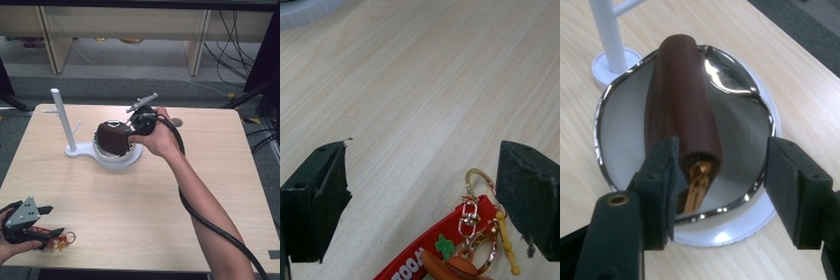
If I'm looking through this camera, how far away is the red keychain at pixel (434,257)? Write numbers in words.
One hundred nineteen millimetres
distance from camera to the point at (351,72)? Write numbers in words.
Two hundred fifteen millimetres
Estimate, in the real 3D scene, the distance from the red keychain at pixel (434,257) to the point at (414,133). Write numbers in words.
Eighty-seven millimetres
the point at (538,211) or the point at (325,114) nearer to camera
The point at (538,211)
Of the point at (287,191) and the point at (414,133), which one is farther from the camera?
The point at (414,133)
From the point at (517,70), how far is the point at (287,191)? Write numbers in words.
One hundred ninety-six millimetres
In the actual world, the point at (538,211) is how far from the point at (351,72)? Write numbers in words.
One hundred eighty-three millimetres
